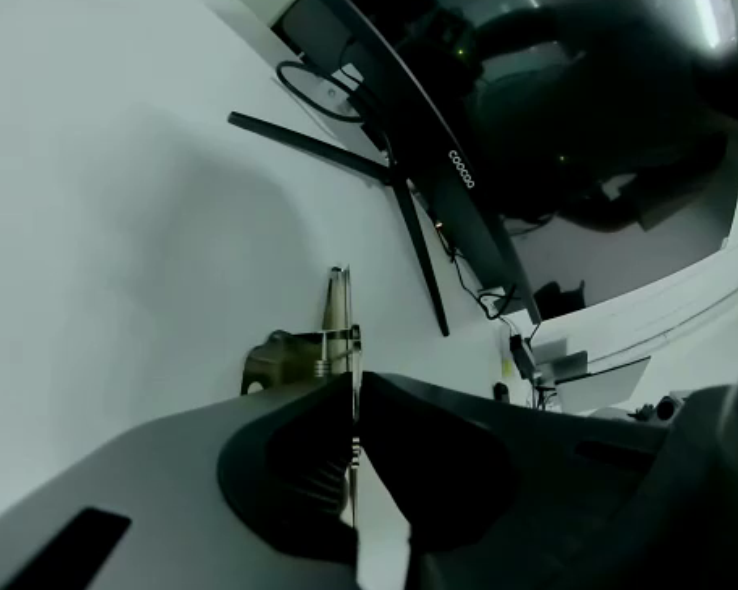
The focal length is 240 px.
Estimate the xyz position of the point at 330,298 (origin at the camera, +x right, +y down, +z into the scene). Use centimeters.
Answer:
(-2.6, 0.3, 17.0)

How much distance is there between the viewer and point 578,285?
11.40 inches

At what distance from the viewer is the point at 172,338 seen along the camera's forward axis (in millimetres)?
89

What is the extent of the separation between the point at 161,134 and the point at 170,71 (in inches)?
2.70

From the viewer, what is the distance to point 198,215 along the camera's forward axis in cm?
10.9

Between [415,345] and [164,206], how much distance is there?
236 mm

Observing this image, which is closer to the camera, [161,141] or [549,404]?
[161,141]

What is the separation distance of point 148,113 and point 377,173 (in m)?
0.235

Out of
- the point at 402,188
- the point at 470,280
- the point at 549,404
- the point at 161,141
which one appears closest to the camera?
the point at 161,141

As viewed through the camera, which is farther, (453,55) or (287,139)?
(287,139)

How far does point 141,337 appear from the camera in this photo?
7.8cm

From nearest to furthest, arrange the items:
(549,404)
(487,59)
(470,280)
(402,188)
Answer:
1. (487,59)
2. (402,188)
3. (470,280)
4. (549,404)

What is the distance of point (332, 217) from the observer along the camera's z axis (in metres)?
0.202

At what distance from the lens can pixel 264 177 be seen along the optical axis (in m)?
0.153

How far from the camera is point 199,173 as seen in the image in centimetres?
11.3

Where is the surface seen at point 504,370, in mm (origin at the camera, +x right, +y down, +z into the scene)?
(315, 185, 538)

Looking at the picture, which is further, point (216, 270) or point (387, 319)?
point (387, 319)

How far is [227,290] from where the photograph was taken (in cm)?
11.5

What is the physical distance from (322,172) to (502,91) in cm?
17.3

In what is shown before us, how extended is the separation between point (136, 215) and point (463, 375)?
1.240ft

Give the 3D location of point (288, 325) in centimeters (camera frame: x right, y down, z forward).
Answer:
(-4.7, 1.9, 14.0)

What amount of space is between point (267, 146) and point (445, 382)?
0.995 feet

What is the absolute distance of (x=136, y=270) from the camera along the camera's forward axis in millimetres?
81
